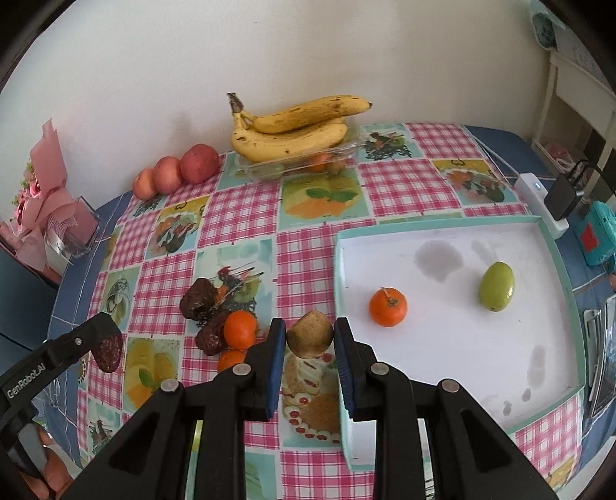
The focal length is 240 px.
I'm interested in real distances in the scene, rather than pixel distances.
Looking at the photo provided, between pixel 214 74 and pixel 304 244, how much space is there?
35.7 centimetres

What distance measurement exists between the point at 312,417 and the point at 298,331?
0.127 m

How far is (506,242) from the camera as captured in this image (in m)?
0.215

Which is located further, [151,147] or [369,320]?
[151,147]

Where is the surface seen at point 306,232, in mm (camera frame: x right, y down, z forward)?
(-1, -38, 280)

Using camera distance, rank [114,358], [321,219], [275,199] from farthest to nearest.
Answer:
[275,199] → [321,219] → [114,358]

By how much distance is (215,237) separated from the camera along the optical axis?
309mm

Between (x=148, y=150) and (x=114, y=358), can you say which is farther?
(x=148, y=150)

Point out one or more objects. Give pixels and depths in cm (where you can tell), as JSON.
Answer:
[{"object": "brown fruit", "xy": [310, 335], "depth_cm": 11.5}, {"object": "clear tub", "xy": [293, 164]}]

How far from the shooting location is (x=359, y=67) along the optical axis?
29.6cm

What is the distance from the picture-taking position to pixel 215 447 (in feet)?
0.134

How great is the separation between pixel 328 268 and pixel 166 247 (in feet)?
0.843

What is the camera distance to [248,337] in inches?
8.29

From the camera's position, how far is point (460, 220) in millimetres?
219

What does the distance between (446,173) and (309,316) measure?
1.036 ft

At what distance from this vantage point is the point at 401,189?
28.4 cm

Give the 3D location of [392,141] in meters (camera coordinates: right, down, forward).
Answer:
(0.149, -0.214, 0.353)

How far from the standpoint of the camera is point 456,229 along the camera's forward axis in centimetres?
22.8
